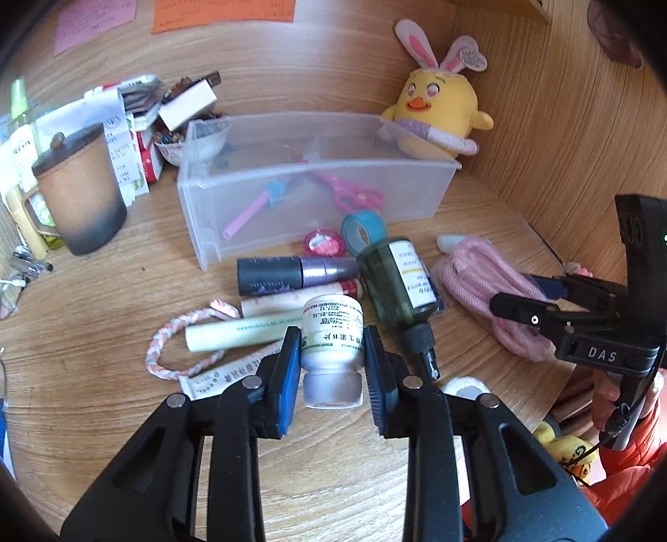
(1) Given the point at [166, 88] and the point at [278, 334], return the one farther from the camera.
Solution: The point at [166, 88]
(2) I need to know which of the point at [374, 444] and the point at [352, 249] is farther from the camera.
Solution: The point at [352, 249]
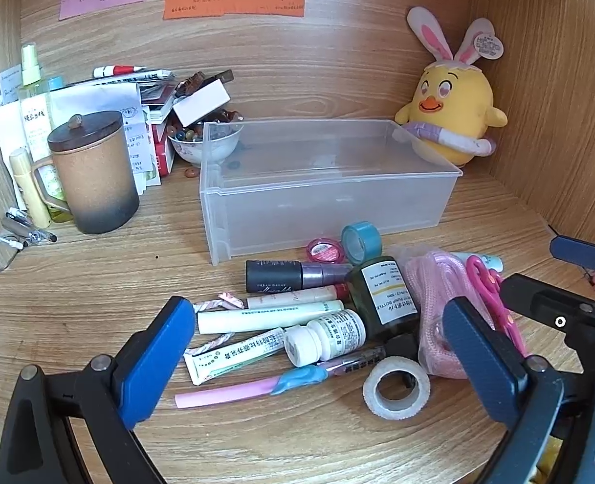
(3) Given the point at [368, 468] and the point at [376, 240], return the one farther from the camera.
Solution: The point at [376, 240]
